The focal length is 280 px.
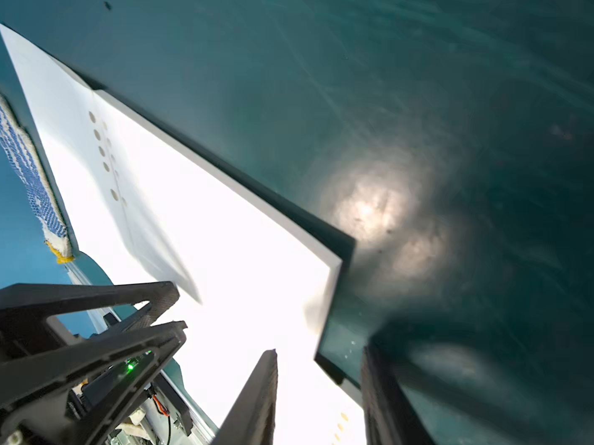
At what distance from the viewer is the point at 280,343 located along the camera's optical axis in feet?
0.42

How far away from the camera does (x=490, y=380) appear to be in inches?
2.82

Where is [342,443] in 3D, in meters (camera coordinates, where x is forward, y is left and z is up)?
(0.128, -0.021, -0.092)

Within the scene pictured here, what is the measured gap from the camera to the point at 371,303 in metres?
0.09

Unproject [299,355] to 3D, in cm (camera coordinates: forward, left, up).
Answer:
(12.1, -0.1, -5.2)

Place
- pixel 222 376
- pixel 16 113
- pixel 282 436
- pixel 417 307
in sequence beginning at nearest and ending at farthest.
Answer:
pixel 417 307, pixel 282 436, pixel 222 376, pixel 16 113

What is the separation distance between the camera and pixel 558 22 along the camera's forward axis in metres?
0.04

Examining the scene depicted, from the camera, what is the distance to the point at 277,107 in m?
0.08

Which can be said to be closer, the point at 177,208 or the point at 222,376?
the point at 177,208

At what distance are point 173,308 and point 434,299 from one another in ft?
0.64

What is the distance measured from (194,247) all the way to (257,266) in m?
0.05

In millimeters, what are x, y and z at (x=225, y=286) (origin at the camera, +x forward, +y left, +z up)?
(141, 35, -29)

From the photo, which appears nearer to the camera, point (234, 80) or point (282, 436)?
point (234, 80)

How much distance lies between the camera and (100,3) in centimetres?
11.8

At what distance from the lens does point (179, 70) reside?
0.10 meters

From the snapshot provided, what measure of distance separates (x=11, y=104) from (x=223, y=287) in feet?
1.09

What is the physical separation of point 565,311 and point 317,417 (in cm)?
11.4

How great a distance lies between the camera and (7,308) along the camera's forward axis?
0.14 meters

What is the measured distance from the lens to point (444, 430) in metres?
0.09

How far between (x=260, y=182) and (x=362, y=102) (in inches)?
1.75

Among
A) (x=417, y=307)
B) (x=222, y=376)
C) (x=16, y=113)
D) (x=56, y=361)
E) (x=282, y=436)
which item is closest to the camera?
(x=417, y=307)

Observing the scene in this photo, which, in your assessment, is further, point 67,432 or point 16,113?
point 16,113

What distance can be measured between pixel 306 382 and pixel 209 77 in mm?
120
